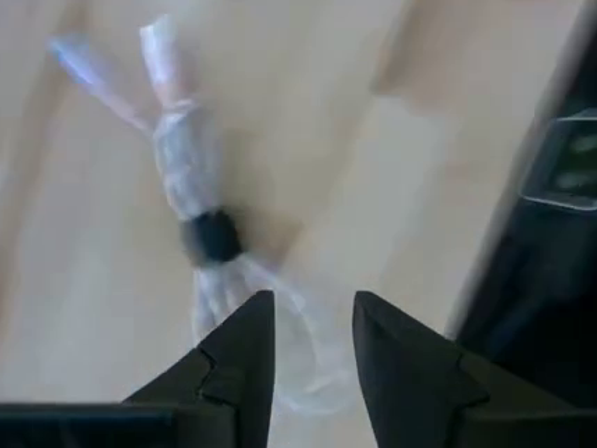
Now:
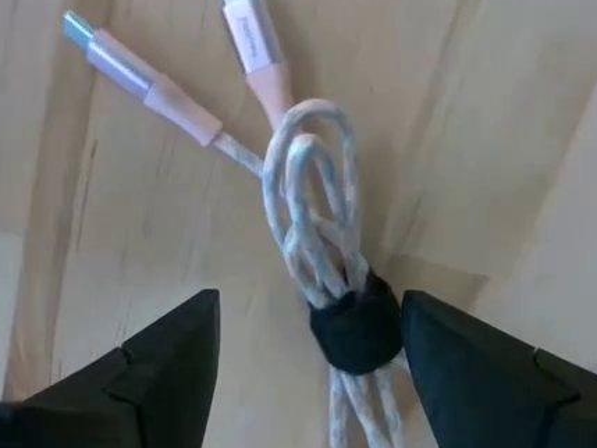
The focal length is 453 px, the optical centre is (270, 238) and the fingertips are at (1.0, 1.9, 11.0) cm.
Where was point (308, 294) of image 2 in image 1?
[179, 213]
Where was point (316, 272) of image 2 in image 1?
[186, 200]
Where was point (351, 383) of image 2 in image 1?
[206, 279]
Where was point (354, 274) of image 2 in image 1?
[210, 206]
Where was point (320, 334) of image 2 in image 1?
[186, 242]
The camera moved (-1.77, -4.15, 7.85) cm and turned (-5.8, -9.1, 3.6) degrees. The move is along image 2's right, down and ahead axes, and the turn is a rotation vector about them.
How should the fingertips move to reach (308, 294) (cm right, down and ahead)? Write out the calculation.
In image 1: (179, 213)
Lens distortion: small
With the camera's turn undone = (179, 213) rotated by (5.8, 9.1, -3.6) degrees = (249, 171)
Shift in y = 171 - 294 = -123 px
Pixels from centre = 171 - 238 = -67 px
Depth = (focal length * move down - pixels from centre * move ahead) / shift = (453 * (-4.15) - (-67) * 7.85) / (-123) = (-1879.95 - (-525.95)) / (-123) = -1354 / (-123) = 11.0 cm
Right of the camera = (x - centre x) * depth / focal length = (308 - 270) * 11.0 / 453 = 0.9 cm
Down from the camera = (y - centre y) * depth / focal length = (294 - 238) * 11.0 / 453 = 1.4 cm
Offset = (right, down, depth) - fingertips = (0.9, 1.4, 11.0) - (1.0, 1.9, 11.0) = (-0.1, -0.5, 0.0) cm
Is that point where the fingertips would close? yes
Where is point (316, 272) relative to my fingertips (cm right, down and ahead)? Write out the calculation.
In image 1: (186, 200)
Lens distortion: small
With the camera's turn undone = (186, 200) rotated by (5.8, 9.1, -3.6) degrees = (255, 157)
Shift in y = 157 - 272 = -115 px
Pixels from centre = 157 - 238 = -81 px
Depth = (focal length * move down - pixels from centre * move ahead) / shift = (453 * (-4.15) - (-81) * 7.85) / (-115) = (-1879.95 - (-635.85)) / (-115) = -1244.1 / (-115) = 10.8 cm
Right of the camera = (x - centre x) * depth / focal length = (316 - 270) * 10.8 / 453 = 1.1 cm
Down from the camera = (y - centre y) * depth / focal length = (272 - 238) * 10.8 / 453 = 0.8 cm
Offset = (right, down, depth) - fingertips = (1.1, 0.8, 10.8) - (1.0, 1.9, 11.0) = (0.1, -1.1, -0.2) cm
Is that point where the fingertips would close? maybe
